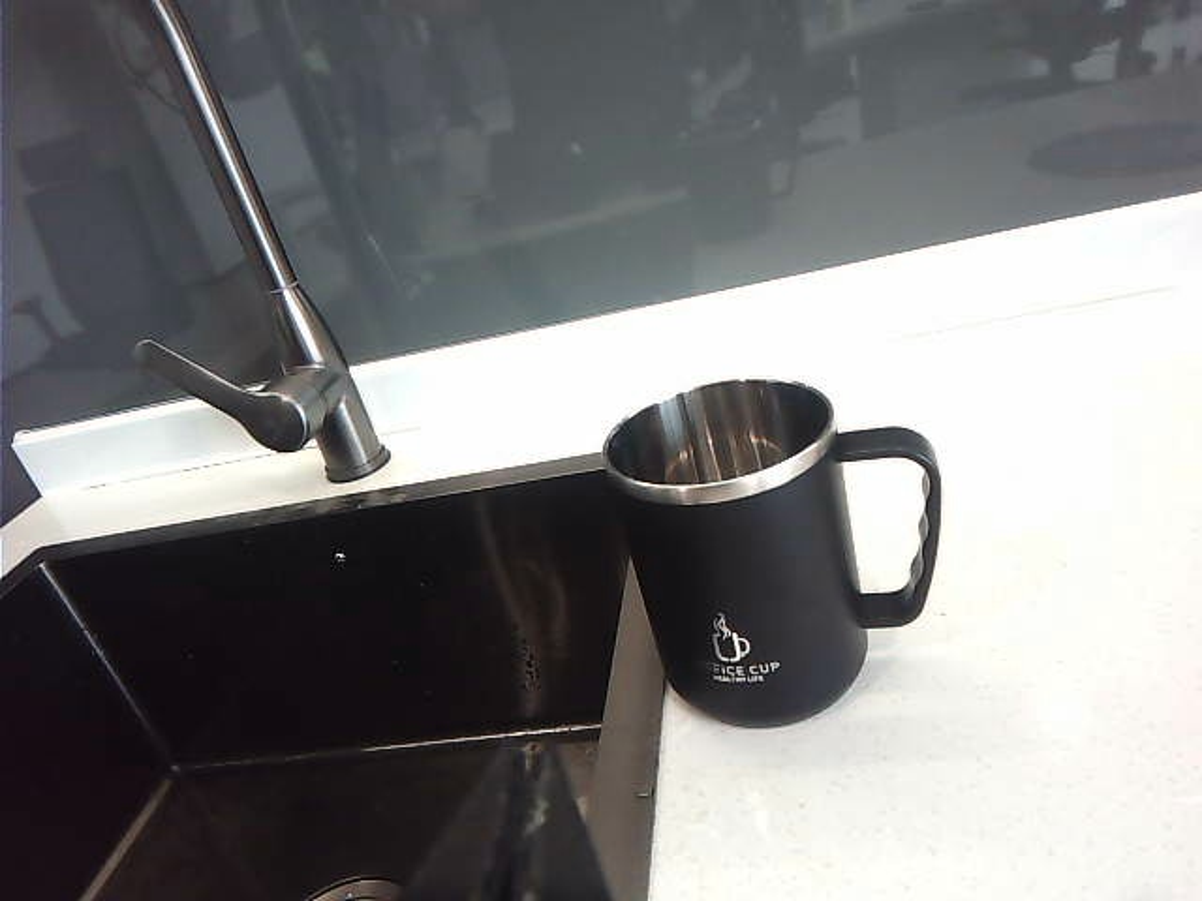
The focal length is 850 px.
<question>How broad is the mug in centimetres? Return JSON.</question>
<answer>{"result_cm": 11.0}</answer>
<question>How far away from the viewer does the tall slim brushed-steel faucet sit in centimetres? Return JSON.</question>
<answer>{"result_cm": 55.9}</answer>
